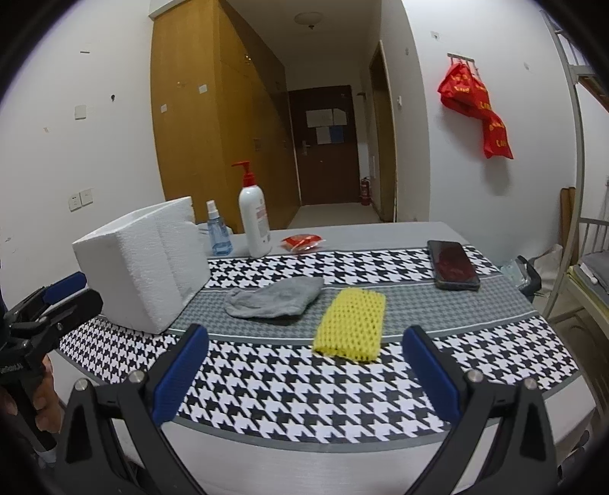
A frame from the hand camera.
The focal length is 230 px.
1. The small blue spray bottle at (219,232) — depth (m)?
around 0.508 m
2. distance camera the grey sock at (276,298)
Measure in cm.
around 32.1 cm
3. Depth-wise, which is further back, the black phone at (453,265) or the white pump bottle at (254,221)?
the white pump bottle
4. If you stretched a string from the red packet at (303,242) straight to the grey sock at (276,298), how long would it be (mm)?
around 177 mm
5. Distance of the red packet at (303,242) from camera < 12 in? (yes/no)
no
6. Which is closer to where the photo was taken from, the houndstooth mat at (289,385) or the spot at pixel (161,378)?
the spot at pixel (161,378)
